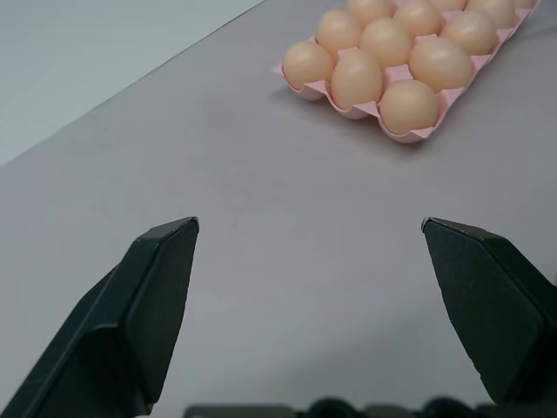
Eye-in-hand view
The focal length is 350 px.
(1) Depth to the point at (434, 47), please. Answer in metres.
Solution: 0.246m
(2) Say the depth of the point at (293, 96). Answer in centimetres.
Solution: 30.2cm
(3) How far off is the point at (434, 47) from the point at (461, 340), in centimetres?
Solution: 23.3cm
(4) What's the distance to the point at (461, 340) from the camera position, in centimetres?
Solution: 8.3cm
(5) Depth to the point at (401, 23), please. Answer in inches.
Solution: 10.7in
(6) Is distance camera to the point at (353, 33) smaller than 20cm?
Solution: no
